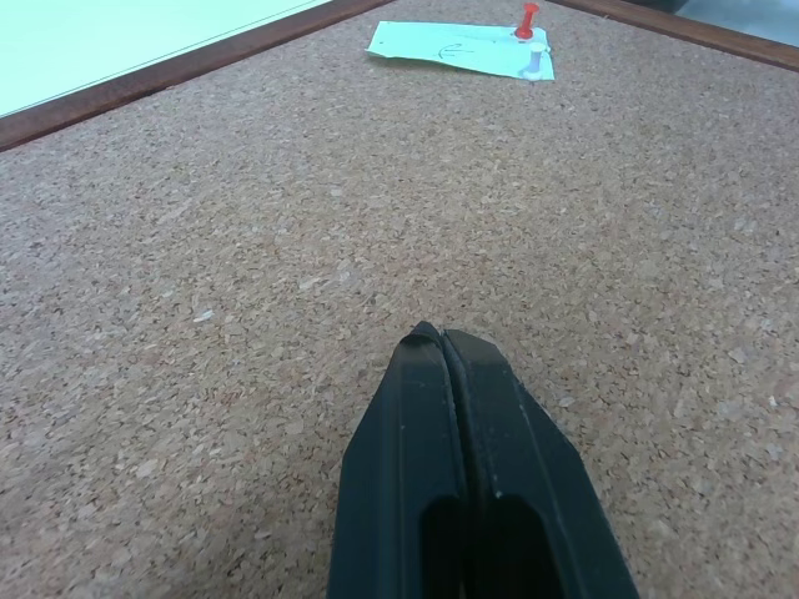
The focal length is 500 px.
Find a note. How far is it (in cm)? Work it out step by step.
Pixel: (492, 50)
Opposite edges: (369, 46), (549, 55)
Span in pixels = √((549 − 369)² + (55 − 46)²) = 180 px
True span ≈ 7.5 cm
Depth = focal length × true span ÷ span in pixels = 500 × 7.5 ÷ 180 = 20.8 cm
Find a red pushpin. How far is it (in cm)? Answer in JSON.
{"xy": [522, 31], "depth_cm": 21.1}
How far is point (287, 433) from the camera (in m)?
0.095
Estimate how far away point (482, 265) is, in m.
0.124
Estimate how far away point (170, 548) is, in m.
0.082
